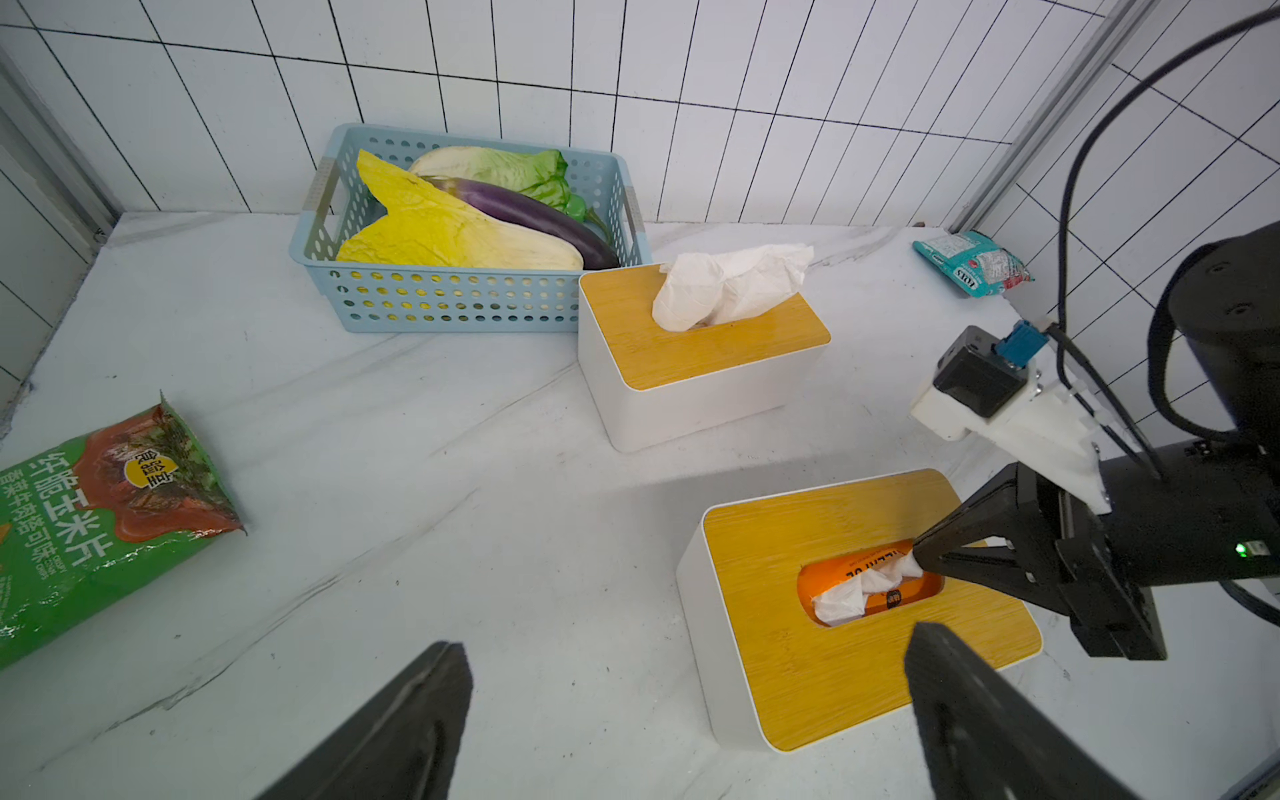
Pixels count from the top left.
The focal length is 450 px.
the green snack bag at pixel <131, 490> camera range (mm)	278
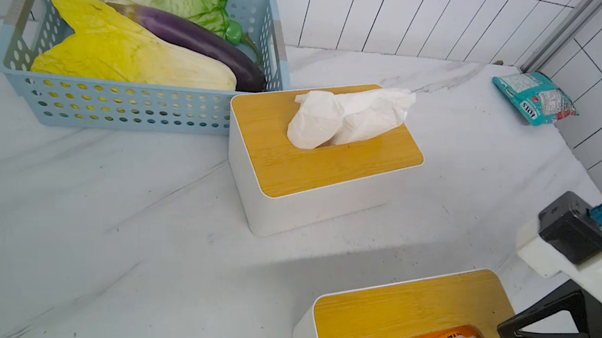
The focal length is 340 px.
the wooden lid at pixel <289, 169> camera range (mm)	345
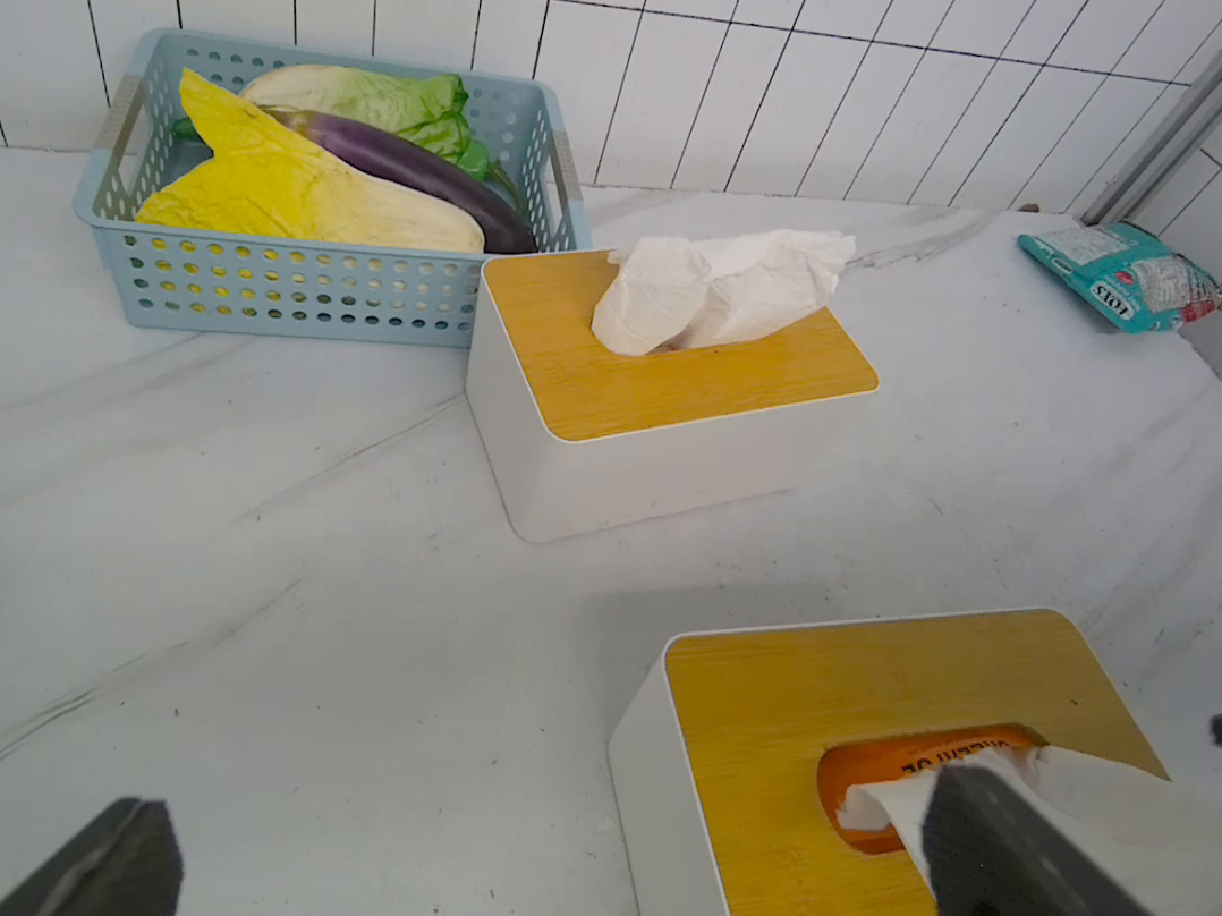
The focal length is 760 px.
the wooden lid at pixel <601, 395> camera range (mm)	385
